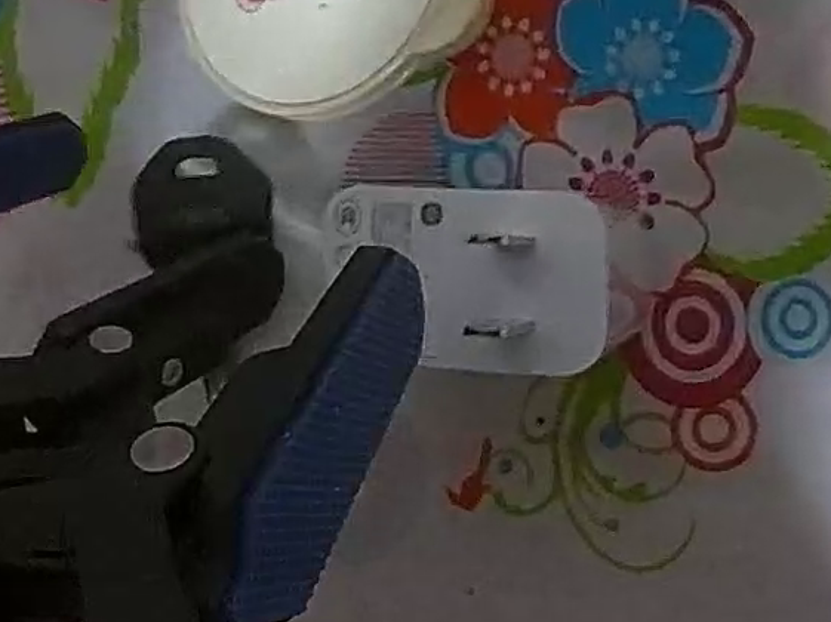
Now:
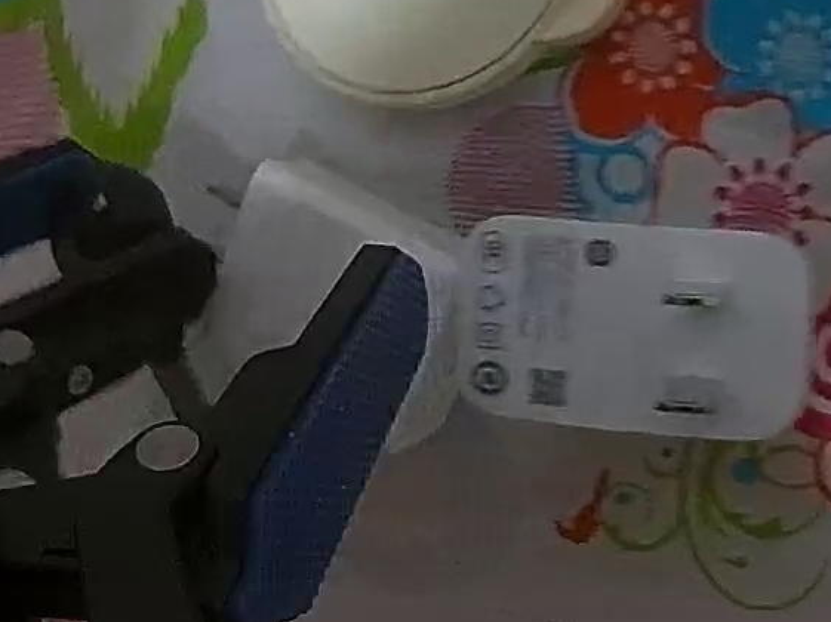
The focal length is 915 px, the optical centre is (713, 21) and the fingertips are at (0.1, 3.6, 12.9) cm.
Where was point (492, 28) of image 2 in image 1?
[373, 45]
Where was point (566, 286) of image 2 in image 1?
[405, 244]
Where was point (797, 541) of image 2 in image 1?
[664, 503]
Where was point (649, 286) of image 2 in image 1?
[472, 241]
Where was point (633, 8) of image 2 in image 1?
[495, 23]
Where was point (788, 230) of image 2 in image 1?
[638, 213]
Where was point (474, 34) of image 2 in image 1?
[358, 51]
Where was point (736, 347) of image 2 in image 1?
[545, 292]
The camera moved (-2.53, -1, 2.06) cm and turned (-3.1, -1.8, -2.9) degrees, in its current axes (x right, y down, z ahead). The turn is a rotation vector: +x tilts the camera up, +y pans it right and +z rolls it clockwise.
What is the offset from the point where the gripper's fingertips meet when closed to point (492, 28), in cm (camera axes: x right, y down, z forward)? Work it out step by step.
Same point in image 1: (373, 45)
Lens distortion: too large to triangulate
Depth by eye ≈ 16.8 cm
Right of the camera = (x - centre x) * depth / focal length = (492 - 713) * 16.8 / 915 = -4.1 cm
Down from the camera = (y - centre y) * depth / focal length = (28 - 21) * 16.8 / 915 = 0.1 cm
From the fingertips = (right, down, depth) - fingertips = (-4.1, 0.1, 16.8) - (0.1, 3.6, 12.9) = (-4.2, -3.5, 3.9) cm
Between the fingers? no
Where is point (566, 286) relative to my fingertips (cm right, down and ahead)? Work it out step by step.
Same point in image 1: (405, 244)
Lens distortion: too large to triangulate
Depth by eye ≈ 11.4 cm
Right of the camera = (x - centre x) * depth / focal length = (566 - 713) * 11.4 / 915 = -1.8 cm
Down from the camera = (y - centre y) * depth / focal length = (286 - 21) * 11.4 / 915 = 3.3 cm
From the fingertips = (right, down, depth) - fingertips = (-1.8, 3.3, 11.4) - (0.1, 3.6, 12.9) = (-1.9, -0.3, -1.5) cm
Between the fingers? maybe
